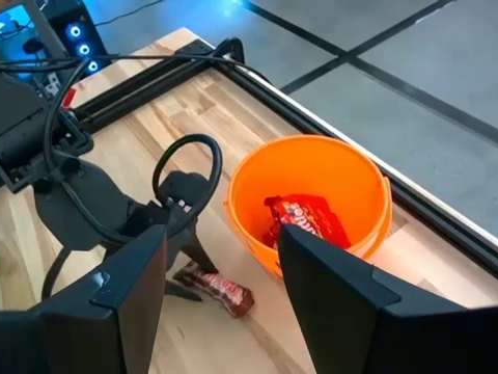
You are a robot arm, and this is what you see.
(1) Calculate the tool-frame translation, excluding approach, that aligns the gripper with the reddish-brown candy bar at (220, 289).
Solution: right 12 mm, down 185 mm
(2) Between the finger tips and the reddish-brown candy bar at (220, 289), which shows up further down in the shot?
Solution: the reddish-brown candy bar at (220, 289)
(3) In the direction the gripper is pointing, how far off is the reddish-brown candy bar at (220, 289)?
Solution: about 217 mm
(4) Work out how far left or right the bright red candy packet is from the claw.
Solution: right 106 mm
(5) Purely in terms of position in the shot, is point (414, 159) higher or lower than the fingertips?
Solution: higher
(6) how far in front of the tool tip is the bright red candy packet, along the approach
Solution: about 254 mm
